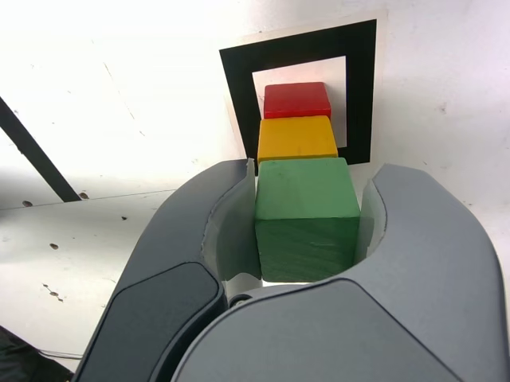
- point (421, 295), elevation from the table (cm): 17.6
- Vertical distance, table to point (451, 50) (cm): 0.0
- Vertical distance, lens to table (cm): 20.9
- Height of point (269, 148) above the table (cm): 7.6
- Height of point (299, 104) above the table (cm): 3.1
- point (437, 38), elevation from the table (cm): 0.0
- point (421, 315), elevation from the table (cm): 18.0
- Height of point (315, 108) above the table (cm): 3.7
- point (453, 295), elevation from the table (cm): 17.6
